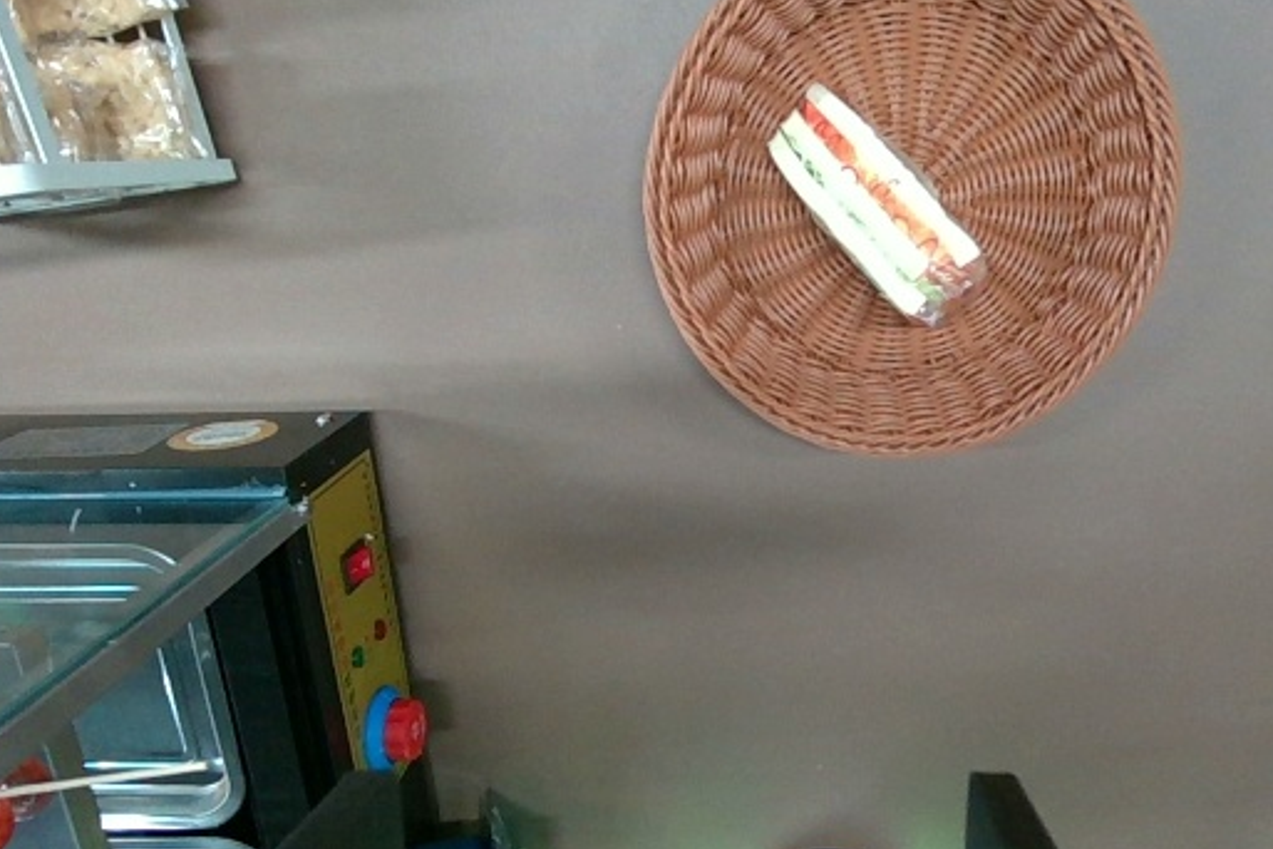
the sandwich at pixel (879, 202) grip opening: 2 inches.
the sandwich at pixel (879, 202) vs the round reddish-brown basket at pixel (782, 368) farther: The round reddish-brown basket.
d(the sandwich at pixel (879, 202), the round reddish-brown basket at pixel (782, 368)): 5 inches.
